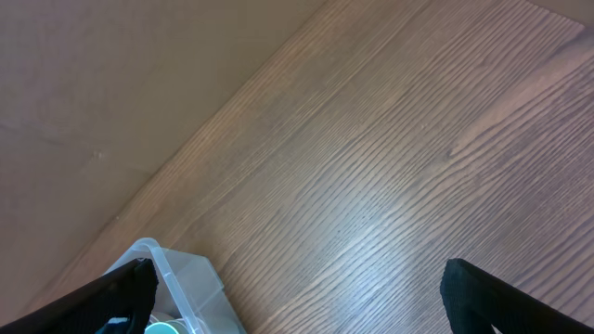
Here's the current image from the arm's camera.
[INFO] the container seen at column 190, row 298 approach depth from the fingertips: 20.9 cm
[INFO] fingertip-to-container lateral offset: left 13.6 cm
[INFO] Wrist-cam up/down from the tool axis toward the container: down
